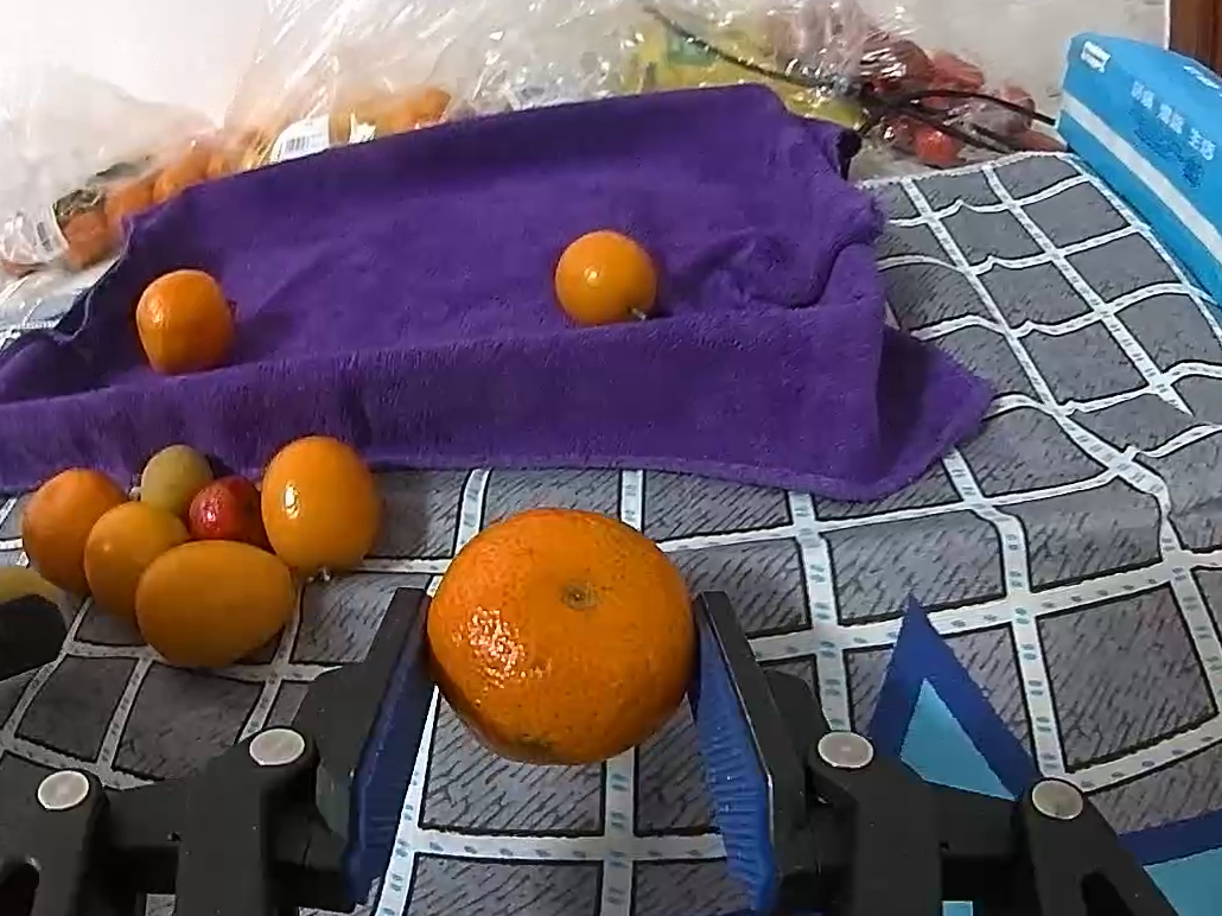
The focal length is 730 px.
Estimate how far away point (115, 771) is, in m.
0.14
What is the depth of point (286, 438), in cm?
20.4
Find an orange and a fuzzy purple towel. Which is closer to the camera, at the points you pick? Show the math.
Orange: pixel (562, 642), depth ~ 9.9 cm
Fuzzy purple towel: pixel (384, 272), depth ~ 30.2 cm
Depths: 9.9 < 30.2
Closer: orange
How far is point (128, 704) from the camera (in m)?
0.16
